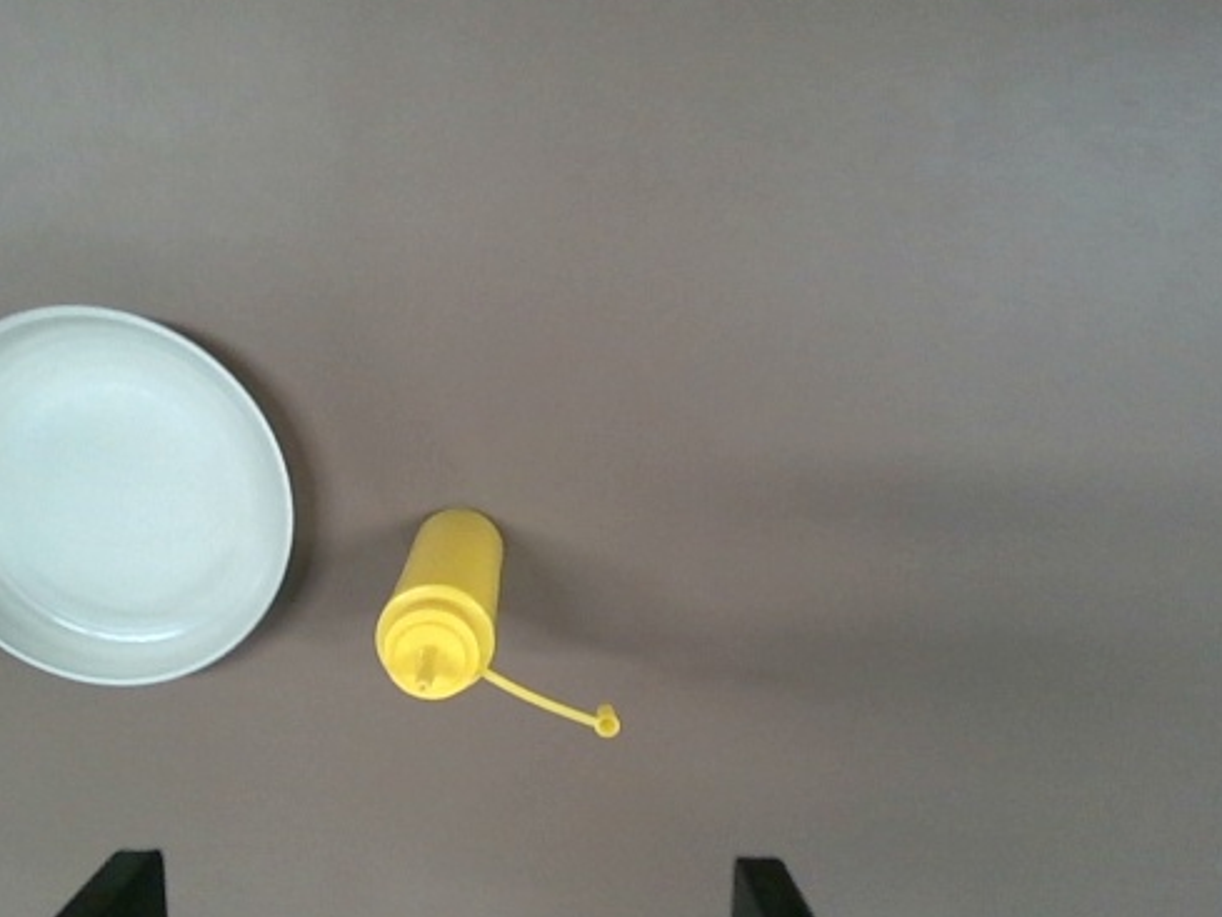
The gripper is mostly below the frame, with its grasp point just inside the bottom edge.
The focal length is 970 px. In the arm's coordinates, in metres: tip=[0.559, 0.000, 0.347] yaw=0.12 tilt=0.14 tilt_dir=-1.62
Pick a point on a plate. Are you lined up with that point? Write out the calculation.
Plate: at (101, 495)
Where the gripper would land: (508, 471)
Offset right in the image: about -0.215 m
Offset up in the image: about -0.009 m
Image right, in the arm's axes = (cos(yaw), sin(yaw)) = (cos(0.12), sin(0.12)) = (0.993, 0.120)
Image up, in the arm's axes = (-sin(yaw), cos(yaw)) = (-0.120, 0.993)
Move = offset right * image right + offset up * image up = -0.215 * (0.993, 0.120) + (-0.009) * (-0.120, 0.993) = (-0.212, -0.035) m
Goal = tip + move = (0.559, 0.000) + (-0.212, -0.035) = (0.347, -0.035) m
Distance to move = sqrt((-0.212)^2 + (-0.035)^2) = 0.215 m
Lined up (within 0.02 m)? 0.215 >= 0.02, so no
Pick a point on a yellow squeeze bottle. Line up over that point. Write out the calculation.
Yellow squeeze bottle: at (441, 620)
Where the gripper would land: (508, 471)
Offset right in the image: about -0.023 m
Offset up in the image: about -0.029 m
Image right, in the arm's axes = (cos(yaw), sin(yaw)) = (cos(0.12), sin(0.12)) = (0.993, 0.120)
Image up, in the arm's axes = (-sin(yaw), cos(yaw)) = (-0.120, 0.993)
Move = offset right * image right + offset up * image up = -0.023 * (0.993, 0.120) + (-0.029) * (-0.120, 0.993) = (-0.019, -0.032) m
Goal = tip + move = (0.559, 0.000) + (-0.019, -0.032) = (0.540, -0.032) m
Distance to move = sqrt((-0.019)^2 + (-0.032)^2) = 0.037 m
Lined up before moving (within 0.02 m)? 0.037 >= 0.02, so no
